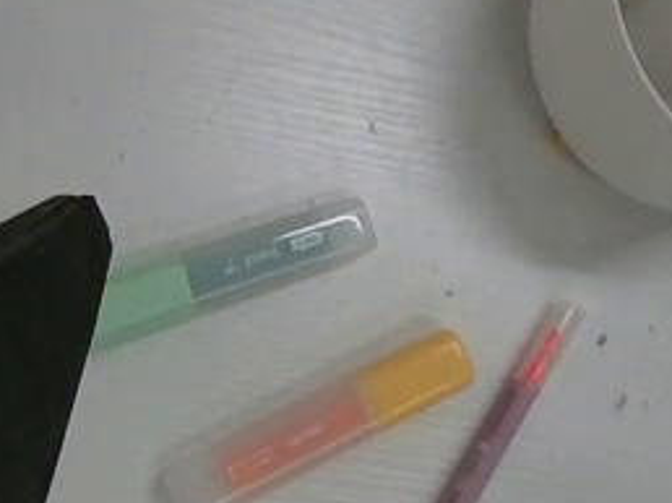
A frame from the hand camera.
Input: Give me the width of the orange highlighter at 246,457, please. Reply in plain English.
Output: About 0.024 meters across.
Input: Find the distance between the pink-purple pen at 558,324 and the camera. Reply in plain English.
Output: Close to 0.417 meters.
Input: Estimate how far from the lens the orange highlighter at 246,457 is. Reply in plain English.
Output: 0.354 meters from the camera.
Input: The orange highlighter at 246,457 length? Reply in plain English.
Output: Roughly 0.118 meters.
Input: The green highlighter at 154,298 and the pink-purple pen at 558,324: distance? Reply in plain English.
Output: About 0.162 meters apart.
